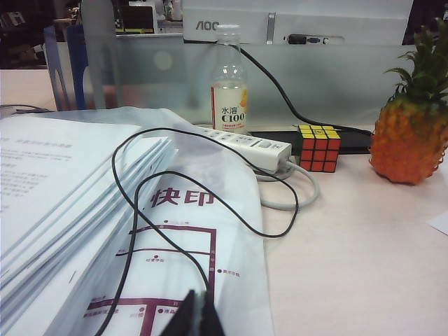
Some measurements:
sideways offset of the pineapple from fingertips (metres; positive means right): 0.251
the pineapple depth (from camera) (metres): 0.436
